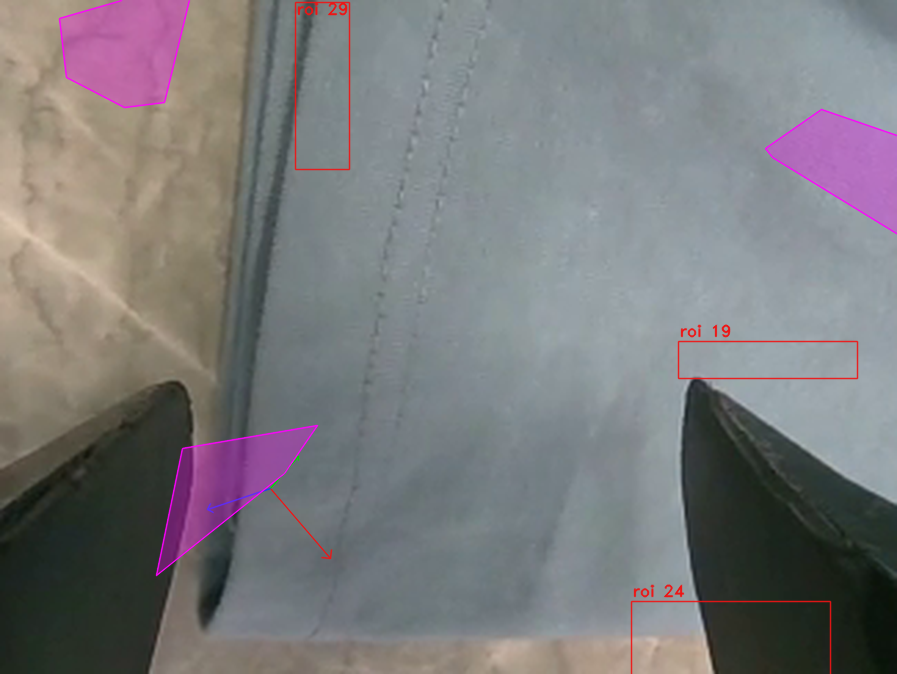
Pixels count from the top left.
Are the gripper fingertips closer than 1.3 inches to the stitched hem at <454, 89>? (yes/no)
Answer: No
